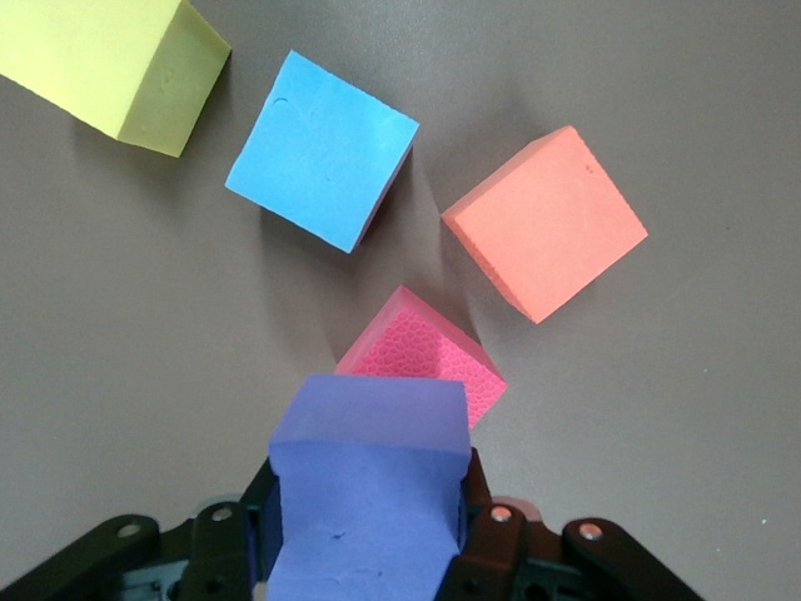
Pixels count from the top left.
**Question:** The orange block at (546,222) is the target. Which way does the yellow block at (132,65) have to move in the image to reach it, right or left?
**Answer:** Right

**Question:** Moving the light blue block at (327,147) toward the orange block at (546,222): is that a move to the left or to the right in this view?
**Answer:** Right

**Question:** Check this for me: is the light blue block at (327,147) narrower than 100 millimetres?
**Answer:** Yes

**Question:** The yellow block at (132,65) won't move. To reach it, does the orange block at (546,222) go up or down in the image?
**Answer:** Up

